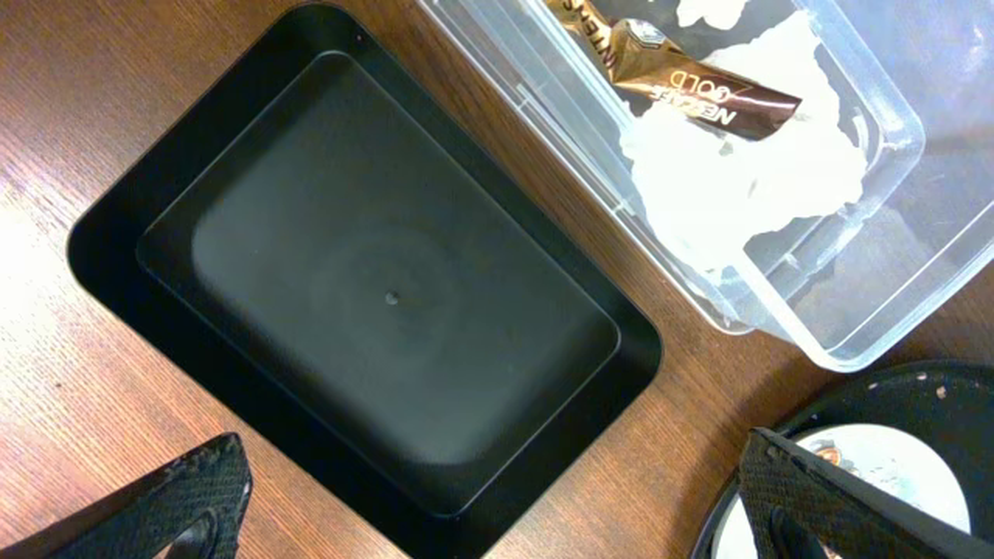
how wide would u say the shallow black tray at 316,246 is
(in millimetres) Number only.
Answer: 193
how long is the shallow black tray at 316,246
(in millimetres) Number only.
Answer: 275
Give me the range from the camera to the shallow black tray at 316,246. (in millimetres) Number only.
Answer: 291
